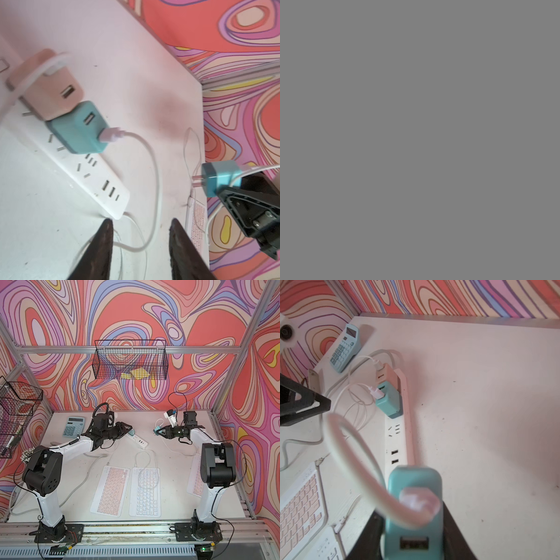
Along the approach vector, what's the offset from the TCP to the pink charger seen at column 51, row 94? Use centimeters.
Around 6.1 cm
Gripper vs the pink charger seen at column 51, row 94 in the camera picture: move up or move down to point straight at it?
Up
For alignment with the pink charger seen at column 51, row 94, what lateral step should the arm take? Use centimeters.
Left by 6.5 cm
